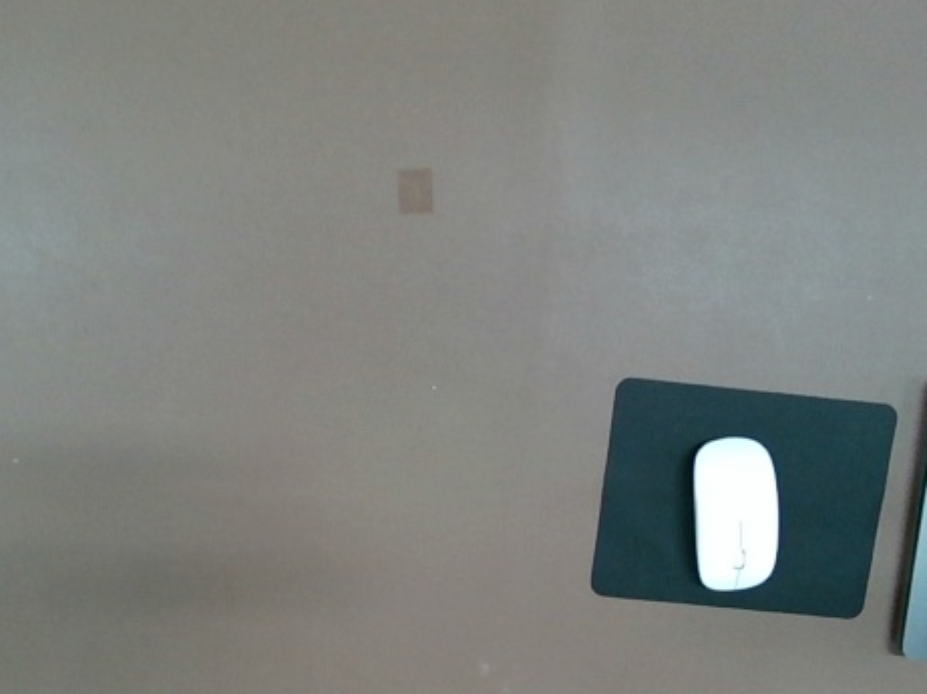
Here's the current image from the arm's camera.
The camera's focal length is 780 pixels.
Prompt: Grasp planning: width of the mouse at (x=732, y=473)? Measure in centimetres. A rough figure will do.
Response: 6

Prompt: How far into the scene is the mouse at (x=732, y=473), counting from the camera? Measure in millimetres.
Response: 546

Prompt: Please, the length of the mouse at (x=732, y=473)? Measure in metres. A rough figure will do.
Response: 0.11

